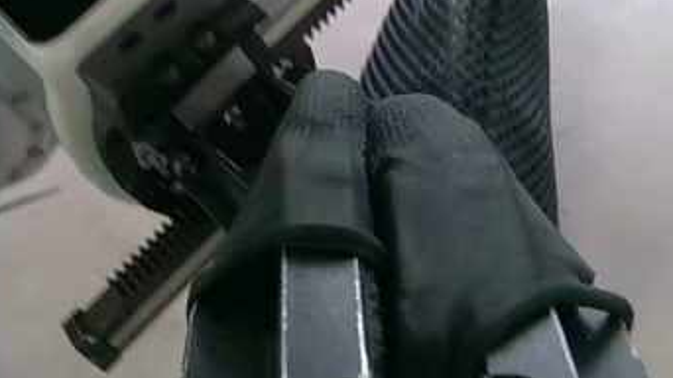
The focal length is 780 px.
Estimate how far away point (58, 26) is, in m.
0.156
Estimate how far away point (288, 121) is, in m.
0.082
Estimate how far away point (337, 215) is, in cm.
6.3
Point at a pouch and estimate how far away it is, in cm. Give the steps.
Pixel: (473, 30)
Edges: (369, 55), (548, 46)
Span in pixels = sqrt((548 - 369)^2 + (55 - 46)^2) = 179 px
True span ≈ 4.8 cm
Depth = focal length * true span / span in pixels = 780 * 4.8 / 179 = 20.9 cm
